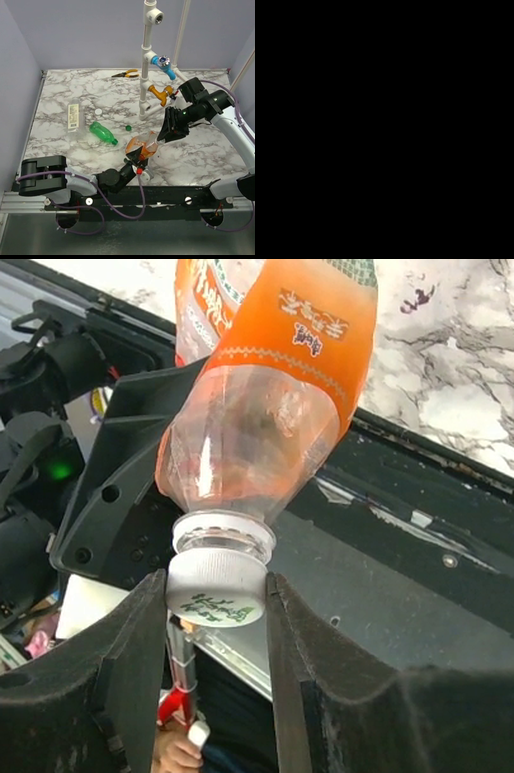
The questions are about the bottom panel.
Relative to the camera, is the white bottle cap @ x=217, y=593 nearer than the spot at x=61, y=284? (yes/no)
yes
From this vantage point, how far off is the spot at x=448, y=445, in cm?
I'd estimate 36.0 cm.
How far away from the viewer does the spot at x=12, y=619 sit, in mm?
The depth is 297 mm.
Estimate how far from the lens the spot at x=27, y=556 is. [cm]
Around 30.1 cm.
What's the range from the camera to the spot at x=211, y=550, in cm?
It's about 13.8 cm away.
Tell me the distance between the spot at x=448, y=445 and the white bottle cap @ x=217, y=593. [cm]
About 27.9 cm.
